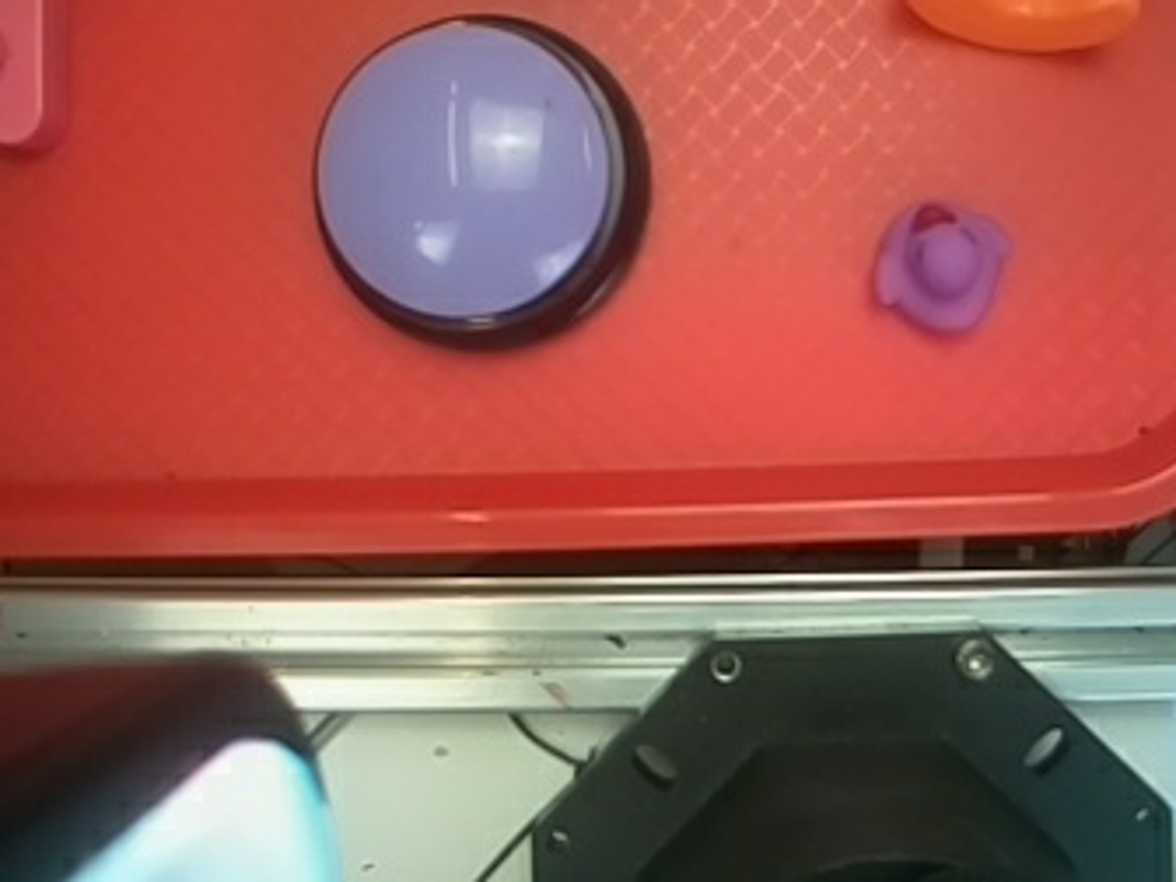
Q: If the duck at x=943, y=264 were exchanged with the purple button at x=477, y=176, would the duck at x=943, y=264 have to travel rightward in the camera's view?
A: No
Q: If you extend the line from the purple button at x=477, y=176 through the duck at x=943, y=264 beyond the duck at x=943, y=264, does it keep heading right or left horizontally?
A: Right
